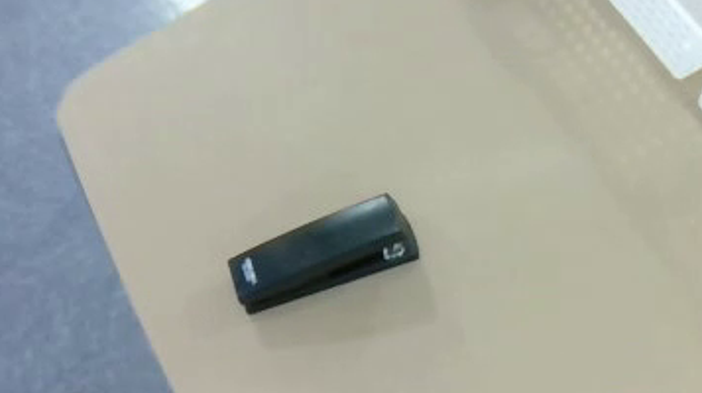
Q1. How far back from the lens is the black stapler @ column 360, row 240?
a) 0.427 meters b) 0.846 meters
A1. a) 0.427 meters

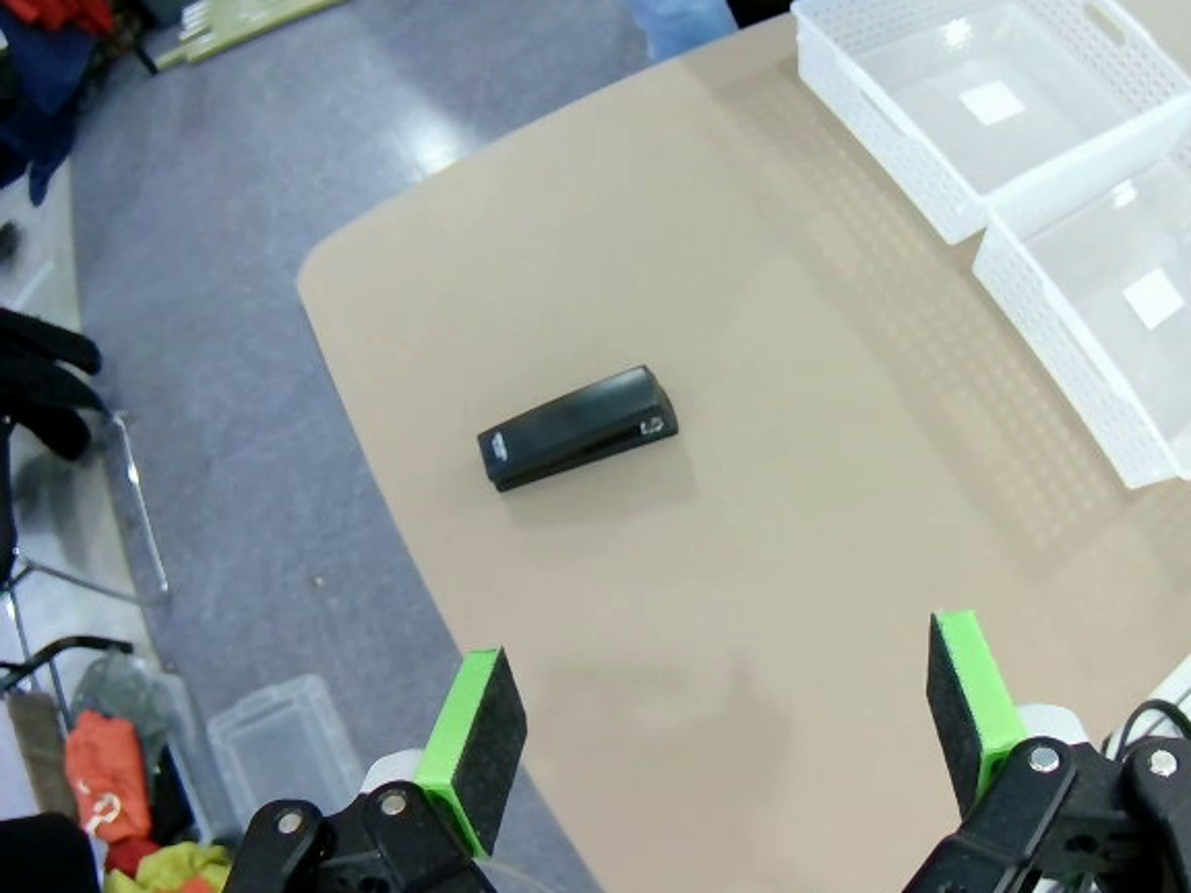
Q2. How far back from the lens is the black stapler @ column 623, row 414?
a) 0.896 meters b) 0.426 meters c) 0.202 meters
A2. b) 0.426 meters

